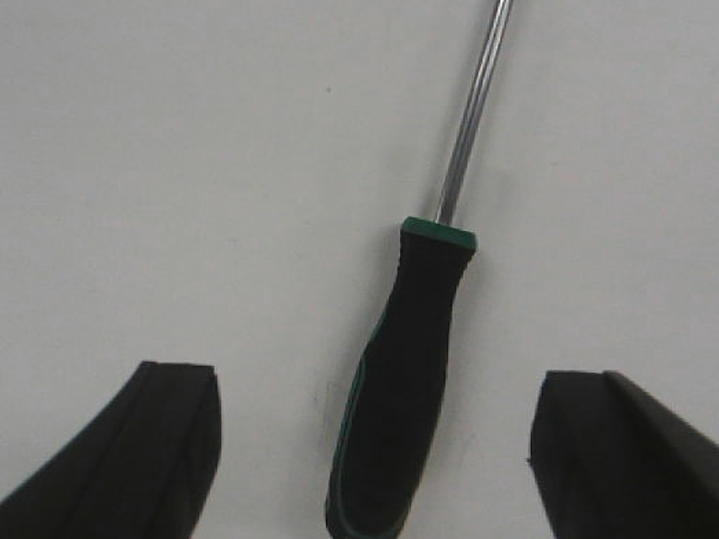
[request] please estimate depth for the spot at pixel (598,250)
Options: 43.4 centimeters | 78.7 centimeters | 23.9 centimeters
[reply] 23.9 centimeters
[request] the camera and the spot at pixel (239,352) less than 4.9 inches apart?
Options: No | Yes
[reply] No
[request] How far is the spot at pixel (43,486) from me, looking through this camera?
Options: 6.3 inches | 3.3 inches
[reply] 3.3 inches
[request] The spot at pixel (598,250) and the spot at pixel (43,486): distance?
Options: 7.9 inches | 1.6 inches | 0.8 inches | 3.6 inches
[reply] 7.9 inches
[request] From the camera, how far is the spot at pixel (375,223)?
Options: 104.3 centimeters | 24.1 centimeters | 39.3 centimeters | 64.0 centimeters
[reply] 24.1 centimeters
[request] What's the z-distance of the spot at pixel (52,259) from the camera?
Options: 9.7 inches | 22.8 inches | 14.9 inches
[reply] 9.7 inches
